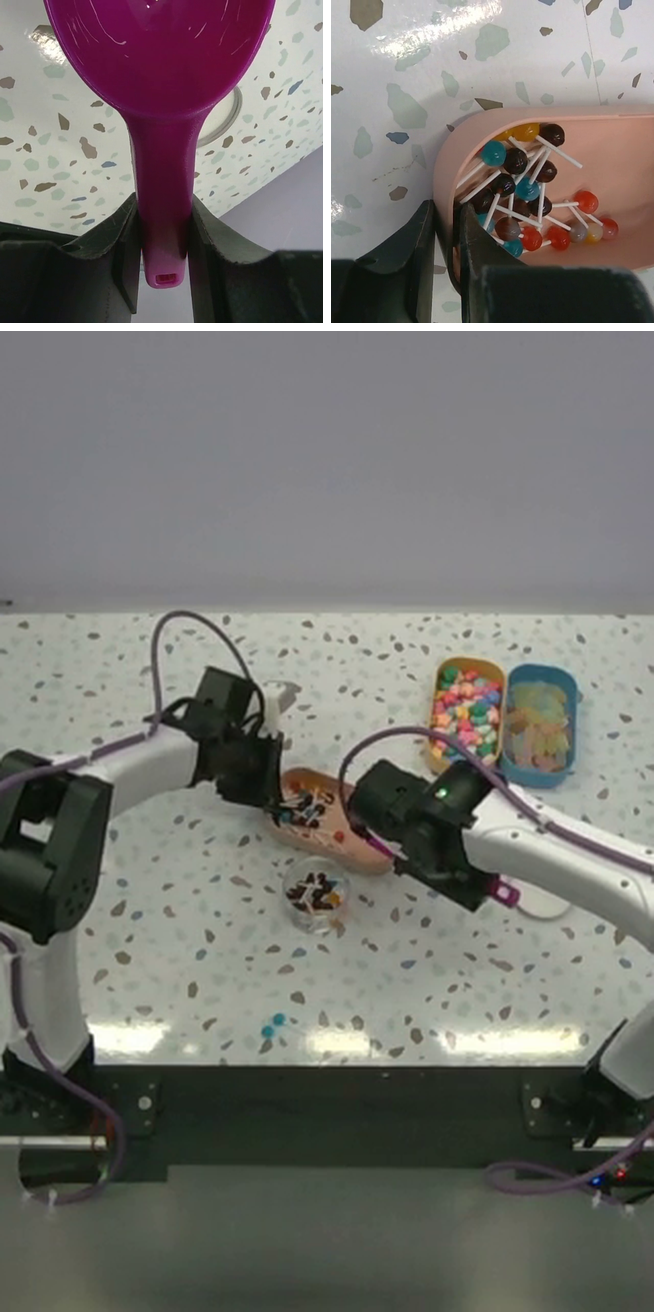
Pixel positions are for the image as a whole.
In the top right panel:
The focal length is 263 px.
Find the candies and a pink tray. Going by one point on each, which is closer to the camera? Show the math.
Candies: pixel (525, 195), depth ≈ 15.3 cm
Pink tray: pixel (451, 154), depth ≈ 12.0 cm
Comparison: 12.0 < 15.3
Closer: pink tray
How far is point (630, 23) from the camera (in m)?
0.160
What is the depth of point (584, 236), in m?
0.179
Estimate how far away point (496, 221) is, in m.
0.162
